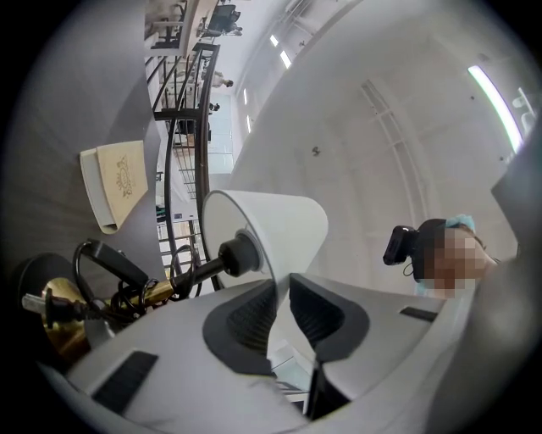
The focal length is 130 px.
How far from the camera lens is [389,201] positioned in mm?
1668

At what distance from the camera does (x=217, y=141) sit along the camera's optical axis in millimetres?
4231

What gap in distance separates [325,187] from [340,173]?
0.490 m

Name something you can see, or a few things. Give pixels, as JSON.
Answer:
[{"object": "cylindrical shade", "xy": [284, 225]}]

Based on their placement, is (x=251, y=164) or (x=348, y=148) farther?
(x=251, y=164)

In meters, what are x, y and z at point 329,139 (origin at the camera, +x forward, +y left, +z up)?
(2.365, -1.078, 1.568)

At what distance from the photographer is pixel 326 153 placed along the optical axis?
8.344 feet

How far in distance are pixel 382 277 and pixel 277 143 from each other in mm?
3780

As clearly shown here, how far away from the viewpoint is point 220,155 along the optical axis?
4297 millimetres

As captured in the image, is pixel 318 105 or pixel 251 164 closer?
pixel 318 105

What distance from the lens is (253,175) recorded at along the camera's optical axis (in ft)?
15.106

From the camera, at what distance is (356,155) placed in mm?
2033

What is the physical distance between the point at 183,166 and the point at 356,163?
4.509 m

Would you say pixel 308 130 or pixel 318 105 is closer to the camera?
pixel 318 105

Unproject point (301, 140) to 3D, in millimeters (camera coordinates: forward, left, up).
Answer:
(2899, -578, 1833)

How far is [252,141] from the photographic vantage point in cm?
289.7

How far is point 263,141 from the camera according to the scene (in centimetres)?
295.2

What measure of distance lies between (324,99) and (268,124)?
128.9 cm
